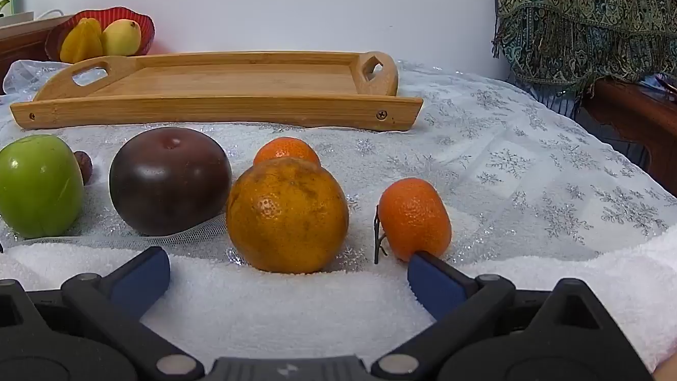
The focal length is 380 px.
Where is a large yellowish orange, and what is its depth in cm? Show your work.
Position in the image: (286, 208)
Edges: (226, 215), (348, 215)
Size in pixels = 348 - 226 = 122 px
Physical size: about 5.0 cm
Distance from the camera = focal length * physical size / size in pixels = 380 * 5.0 / 122 = 15.6 cm
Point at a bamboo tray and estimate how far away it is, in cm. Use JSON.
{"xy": [119, 97], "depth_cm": 29.5}
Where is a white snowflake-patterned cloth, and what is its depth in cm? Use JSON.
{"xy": [524, 182], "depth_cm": 22.3}
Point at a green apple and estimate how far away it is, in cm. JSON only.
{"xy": [37, 185], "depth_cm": 16.4}
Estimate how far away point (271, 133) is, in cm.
27.6
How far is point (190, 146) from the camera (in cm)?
18.5
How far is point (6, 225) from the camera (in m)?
0.18
